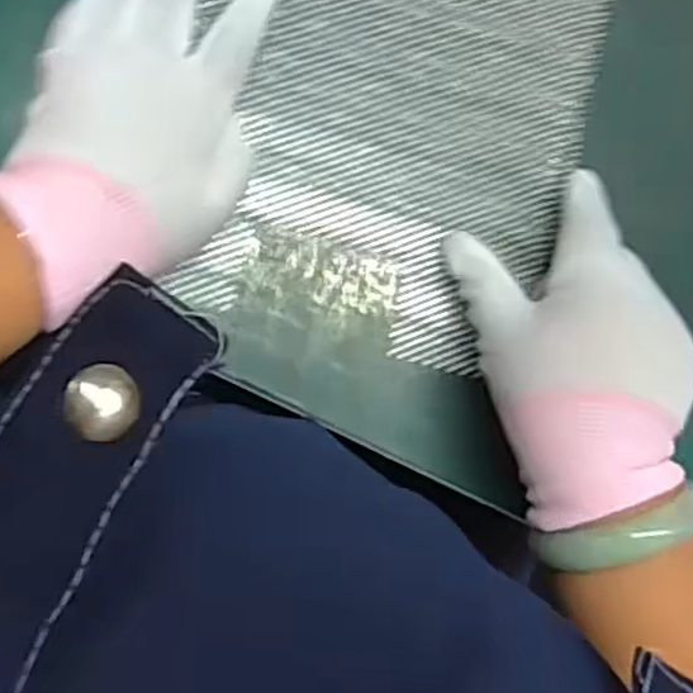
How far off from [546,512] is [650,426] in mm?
55

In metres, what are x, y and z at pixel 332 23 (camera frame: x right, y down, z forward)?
(-0.007, -0.153, 0.380)

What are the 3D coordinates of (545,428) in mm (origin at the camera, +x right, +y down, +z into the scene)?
(80, 31, 357)

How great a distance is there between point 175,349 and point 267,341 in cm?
21.6

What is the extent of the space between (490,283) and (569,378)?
0.053 meters

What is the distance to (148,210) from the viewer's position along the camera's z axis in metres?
0.322

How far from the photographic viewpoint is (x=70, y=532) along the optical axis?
0.524 ft

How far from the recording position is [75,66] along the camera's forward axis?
0.325 meters

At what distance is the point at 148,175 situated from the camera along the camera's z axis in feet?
1.067

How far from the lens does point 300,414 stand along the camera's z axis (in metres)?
0.388

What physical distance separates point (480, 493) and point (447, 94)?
18.6 cm

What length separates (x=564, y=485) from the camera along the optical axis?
35.0 centimetres

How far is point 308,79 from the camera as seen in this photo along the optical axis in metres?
0.378

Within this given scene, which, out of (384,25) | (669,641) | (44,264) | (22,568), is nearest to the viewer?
(22,568)

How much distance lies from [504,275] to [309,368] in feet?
0.317

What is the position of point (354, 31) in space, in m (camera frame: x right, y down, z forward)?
(0.004, -0.150, 0.383)

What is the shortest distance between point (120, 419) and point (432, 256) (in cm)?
25.7

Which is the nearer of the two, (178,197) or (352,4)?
(178,197)

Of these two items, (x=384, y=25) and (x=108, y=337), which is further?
(x=384, y=25)

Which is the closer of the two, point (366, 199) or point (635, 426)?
point (635, 426)

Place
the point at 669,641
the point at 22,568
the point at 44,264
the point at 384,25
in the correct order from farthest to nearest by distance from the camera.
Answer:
the point at 384,25 → the point at 669,641 → the point at 44,264 → the point at 22,568

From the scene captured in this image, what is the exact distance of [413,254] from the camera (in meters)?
0.398

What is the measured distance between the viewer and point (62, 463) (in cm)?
16.0
